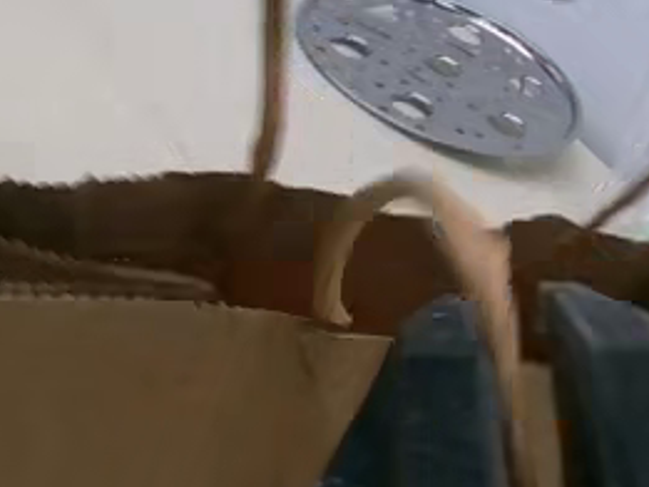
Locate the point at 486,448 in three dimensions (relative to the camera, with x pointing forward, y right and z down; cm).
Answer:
(7.0, 1.2, 1.5)

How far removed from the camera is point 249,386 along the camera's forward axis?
132mm

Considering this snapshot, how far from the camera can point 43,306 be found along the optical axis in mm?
126

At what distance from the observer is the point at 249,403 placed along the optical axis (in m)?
0.13

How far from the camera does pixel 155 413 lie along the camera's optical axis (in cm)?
13.3

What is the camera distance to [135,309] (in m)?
0.13

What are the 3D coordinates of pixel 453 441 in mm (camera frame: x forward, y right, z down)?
(71, 9, 14)

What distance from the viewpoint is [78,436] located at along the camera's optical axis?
5.31 inches

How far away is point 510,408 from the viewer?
77 millimetres

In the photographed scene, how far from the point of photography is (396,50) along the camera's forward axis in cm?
67.3

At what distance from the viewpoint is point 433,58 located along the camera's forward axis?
686 mm

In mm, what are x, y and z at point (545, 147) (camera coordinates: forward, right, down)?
(641, 147, -64)
